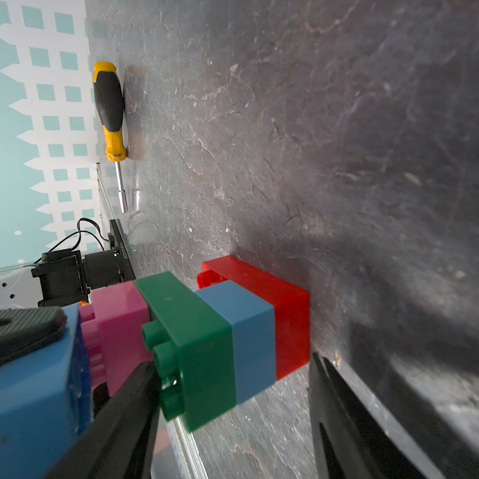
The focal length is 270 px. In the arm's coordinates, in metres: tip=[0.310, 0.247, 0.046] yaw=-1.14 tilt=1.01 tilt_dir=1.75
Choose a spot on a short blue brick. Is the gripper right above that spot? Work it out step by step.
Short blue brick: pixel (250, 313)
Where the gripper would land: (231, 384)
Error right in the picture ~ -0.004 m
Error up in the picture ~ 0.020 m
Picture right, in the arm's axes = (cos(yaw), sin(yaw)) = (cos(-1.14), sin(-1.14)) = (0.418, -0.909)
Picture up, in the arm's axes = (-sin(yaw), cos(yaw)) = (0.909, 0.418)
Move = error right * picture right + error up * picture up = -0.004 * (0.418, -0.909) + 0.020 * (0.909, 0.418) = (0.017, 0.012) m
New position = tip + move = (0.310, 0.247) + (0.017, 0.012) = (0.327, 0.259) m
Length of the move = sqrt(0.017**2 + 0.012**2) = 0.021 m
Lined up (within 0.02 m)? 0.021 >= 0.02, so no
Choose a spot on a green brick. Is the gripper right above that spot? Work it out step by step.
Green brick: pixel (186, 333)
Where the gripper would land: (231, 384)
Error right in the picture ~ -0.008 m
Error up in the picture ~ 0.019 m
Picture right, in the arm's axes = (cos(yaw), sin(yaw)) = (cos(-1.14), sin(-1.14)) = (0.418, -0.909)
Picture up, in the arm's axes = (-sin(yaw), cos(yaw)) = (0.909, 0.418)
Move = error right * picture right + error up * picture up = -0.008 * (0.418, -0.909) + 0.019 * (0.909, 0.418) = (0.014, 0.015) m
New position = tip + move = (0.310, 0.247) + (0.014, 0.015) = (0.324, 0.262) m
Length of the move = sqrt(0.014**2 + 0.015**2) = 0.021 m
Lined up (within 0.02 m)? 0.021 >= 0.02, so no
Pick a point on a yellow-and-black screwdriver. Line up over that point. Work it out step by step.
Yellow-and-black screwdriver: pixel (109, 97)
Where the gripper would land: (231, 384)
Error right in the picture ~ -0.298 m
Error up in the picture ~ 0.136 m
Picture right, in the arm's axes = (cos(yaw), sin(yaw)) = (cos(-1.14), sin(-1.14)) = (0.418, -0.909)
Picture up, in the arm's axes = (-sin(yaw), cos(yaw)) = (0.909, 0.418)
Move = error right * picture right + error up * picture up = -0.298 * (0.418, -0.909) + 0.136 * (0.909, 0.418) = (-0.001, 0.328) m
New position = tip + move = (0.310, 0.247) + (-0.001, 0.328) = (0.309, 0.575) m
Length of the move = sqrt((-0.001)**2 + 0.328**2) = 0.328 m
Lined up to begin with (within 0.02 m)? 0.328 >= 0.02, so no
